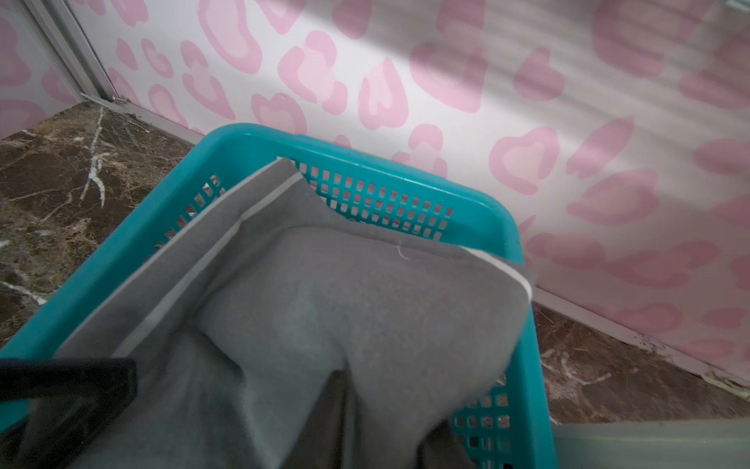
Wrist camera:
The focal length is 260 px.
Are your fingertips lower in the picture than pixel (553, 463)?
No.
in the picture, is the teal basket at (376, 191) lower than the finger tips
No.
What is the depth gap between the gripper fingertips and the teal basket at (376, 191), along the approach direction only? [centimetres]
About 17.1 centimetres.
